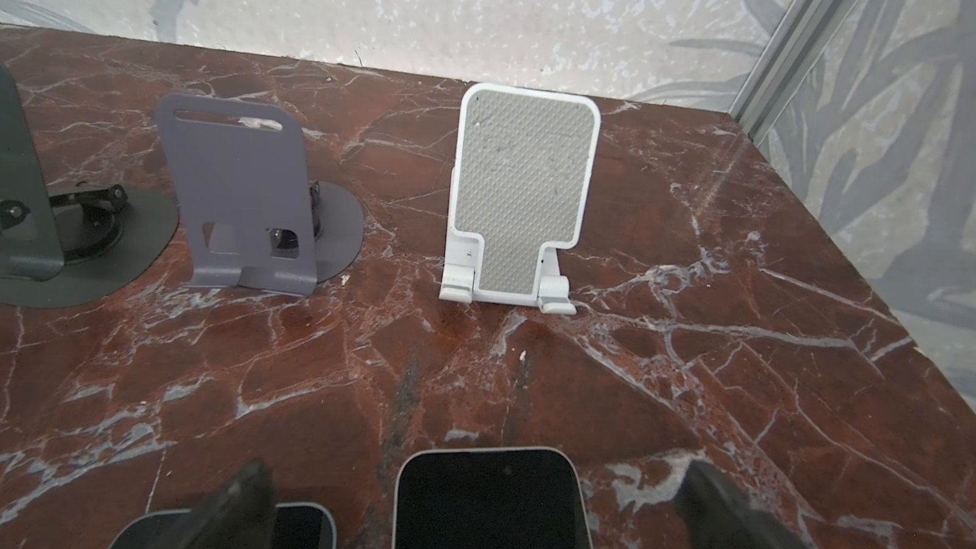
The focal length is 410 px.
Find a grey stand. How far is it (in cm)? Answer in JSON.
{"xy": [274, 233], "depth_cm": 19.6}
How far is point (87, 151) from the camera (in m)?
0.264
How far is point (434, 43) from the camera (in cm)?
41.3
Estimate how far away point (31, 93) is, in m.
0.296
